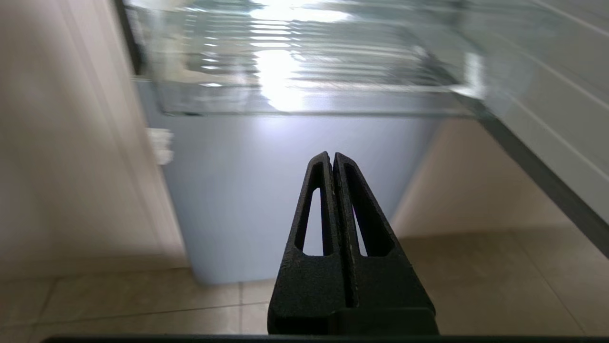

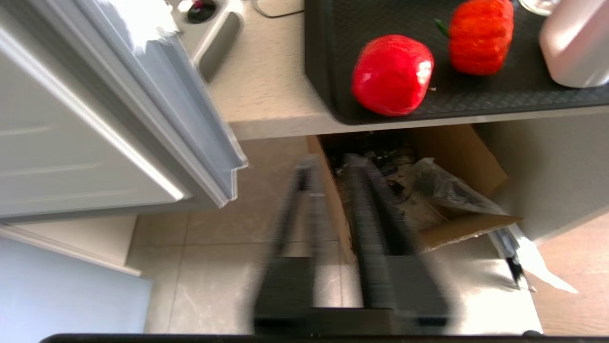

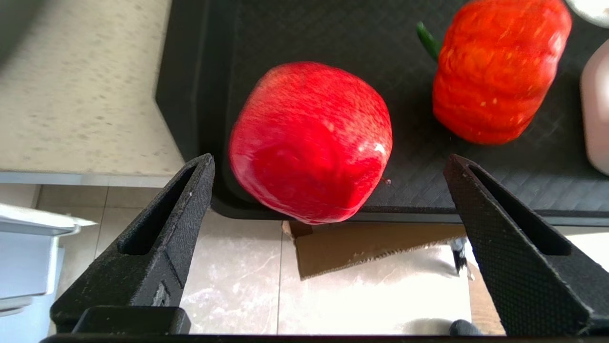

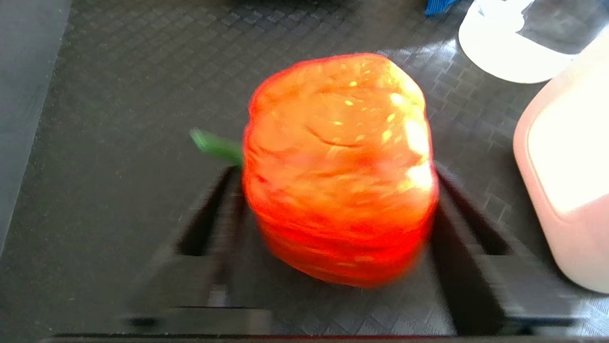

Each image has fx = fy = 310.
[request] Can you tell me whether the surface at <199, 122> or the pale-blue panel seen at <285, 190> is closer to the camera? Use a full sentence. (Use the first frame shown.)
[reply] Comparing the surface at <199, 122> with the pale-blue panel seen at <285, 190>, the nearer to the camera is the surface at <199, 122>.
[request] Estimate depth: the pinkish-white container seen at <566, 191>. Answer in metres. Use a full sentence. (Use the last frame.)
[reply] From where the picture was taken, the pinkish-white container seen at <566, 191> is about 0.133 m away.
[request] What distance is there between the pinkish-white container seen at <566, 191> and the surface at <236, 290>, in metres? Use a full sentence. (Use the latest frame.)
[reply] The estimated distance from the surface at <236, 290> to the pinkish-white container seen at <566, 191> is 0.148 m.
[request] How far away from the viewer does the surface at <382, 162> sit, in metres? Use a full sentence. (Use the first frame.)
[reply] The camera's distance to the surface at <382, 162> comes out to 0.731 m.
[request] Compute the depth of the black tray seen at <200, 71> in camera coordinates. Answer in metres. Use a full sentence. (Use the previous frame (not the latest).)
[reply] The camera depth at the black tray seen at <200, 71> is 0.188 m.
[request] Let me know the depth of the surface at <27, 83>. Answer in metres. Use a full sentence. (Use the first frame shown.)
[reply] The camera depth at the surface at <27, 83> is 0.555 m.
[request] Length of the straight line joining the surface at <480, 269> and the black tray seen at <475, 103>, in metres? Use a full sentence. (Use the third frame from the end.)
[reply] The 3D distance between the surface at <480, 269> and the black tray seen at <475, 103> comes to 0.891 m.
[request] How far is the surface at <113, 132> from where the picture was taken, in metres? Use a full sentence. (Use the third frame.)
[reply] Measured from the camera, the surface at <113, 132> is 0.209 m away.
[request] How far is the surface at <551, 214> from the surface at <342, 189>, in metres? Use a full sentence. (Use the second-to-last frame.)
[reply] Between the surface at <551, 214> and the surface at <342, 189>, the distance is 0.152 m.
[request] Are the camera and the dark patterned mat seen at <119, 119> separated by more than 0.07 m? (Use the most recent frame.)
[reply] yes
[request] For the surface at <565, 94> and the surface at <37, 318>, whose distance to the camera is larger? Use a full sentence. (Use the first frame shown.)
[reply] Comparing the surface at <565, 94> with the surface at <37, 318>, the object at greater depth is the surface at <37, 318>.
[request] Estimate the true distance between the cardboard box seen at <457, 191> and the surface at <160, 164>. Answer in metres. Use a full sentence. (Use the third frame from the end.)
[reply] Going straight from the cardboard box seen at <457, 191> to the surface at <160, 164> covers 0.782 m.
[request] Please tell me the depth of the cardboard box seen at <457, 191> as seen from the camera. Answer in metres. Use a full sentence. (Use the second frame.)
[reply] The cardboard box seen at <457, 191> lies at roughly 0.848 m from the camera.
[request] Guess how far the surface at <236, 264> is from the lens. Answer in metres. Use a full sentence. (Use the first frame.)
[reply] The surface at <236, 264> is at a depth of 0.934 m.
